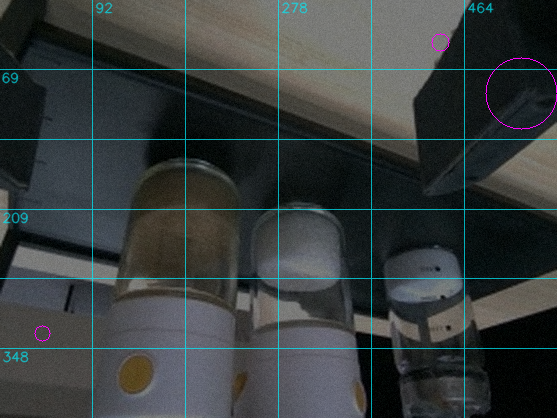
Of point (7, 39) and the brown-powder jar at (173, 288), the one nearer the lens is point (7, 39).
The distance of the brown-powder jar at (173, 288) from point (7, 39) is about 0.11 m.
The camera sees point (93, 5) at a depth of 0.17 m.
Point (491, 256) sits 0.34 m from the camera.
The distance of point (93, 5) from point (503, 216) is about 0.26 m.
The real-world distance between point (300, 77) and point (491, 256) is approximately 0.22 m.
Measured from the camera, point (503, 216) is 0.29 m away.
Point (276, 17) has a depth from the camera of 0.18 m.
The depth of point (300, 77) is 0.20 m.
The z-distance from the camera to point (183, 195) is 0.22 m.
